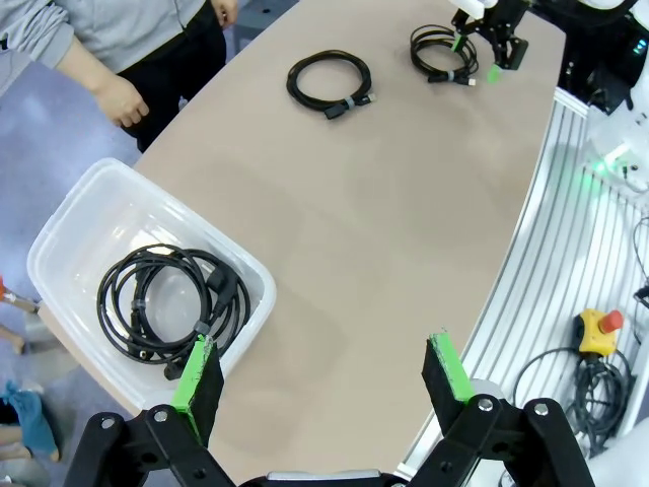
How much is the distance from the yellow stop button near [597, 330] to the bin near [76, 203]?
Around 88.4 cm.

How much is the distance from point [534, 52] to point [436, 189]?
Around 48.9 cm.

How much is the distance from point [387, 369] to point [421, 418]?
Around 8.0 cm.

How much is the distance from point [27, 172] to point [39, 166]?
Around 9.4 cm.

